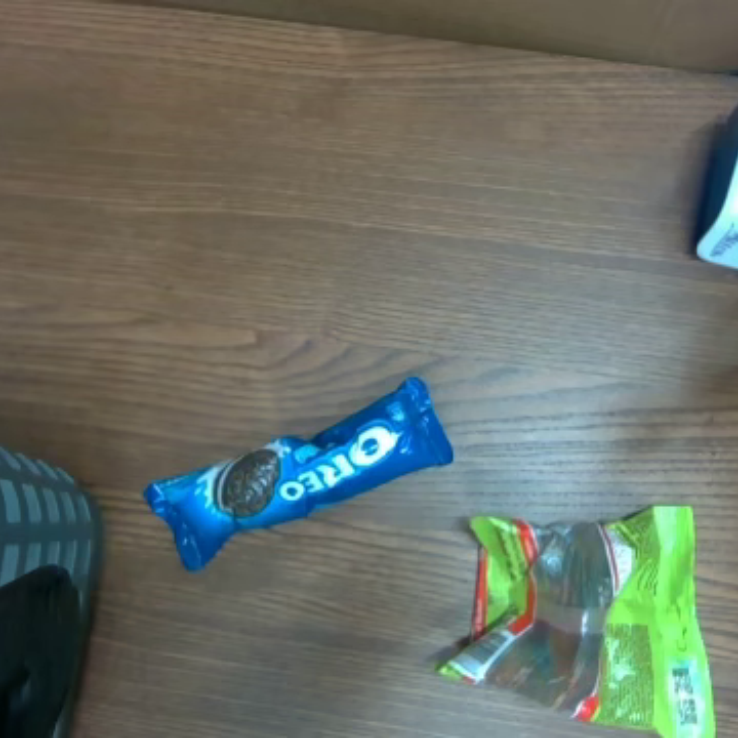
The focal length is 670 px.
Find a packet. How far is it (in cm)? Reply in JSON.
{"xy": [589, 644], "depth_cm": 38.7}
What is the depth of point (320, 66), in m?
0.514
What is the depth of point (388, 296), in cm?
47.9
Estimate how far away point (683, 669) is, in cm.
41.5
